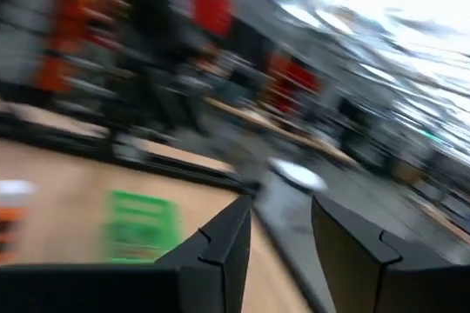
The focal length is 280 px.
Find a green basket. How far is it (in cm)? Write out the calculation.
Position in the image: (140, 225)
Endpoints: (106, 226), (178, 226)
Apparent size = 178 - 106 = 72 px
Actual size ≈ 11.9 cm
Depth = focal length × actual size / apparent size = 280 × 11.9 / 72 = 46.3 cm
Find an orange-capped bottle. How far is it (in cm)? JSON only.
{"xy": [3, 218], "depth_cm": 31.3}
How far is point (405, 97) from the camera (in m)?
4.89
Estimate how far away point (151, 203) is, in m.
0.50
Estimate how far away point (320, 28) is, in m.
4.89
